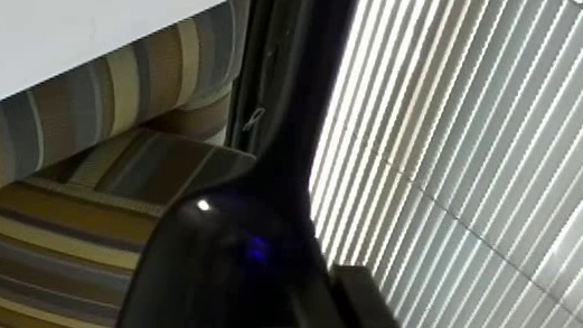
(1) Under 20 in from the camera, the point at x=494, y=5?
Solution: no
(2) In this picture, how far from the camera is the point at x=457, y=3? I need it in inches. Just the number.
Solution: 40.5
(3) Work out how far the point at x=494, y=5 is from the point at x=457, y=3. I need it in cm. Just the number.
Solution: 4.8
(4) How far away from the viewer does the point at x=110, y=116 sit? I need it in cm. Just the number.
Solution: 71.2
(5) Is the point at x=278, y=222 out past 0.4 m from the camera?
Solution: no
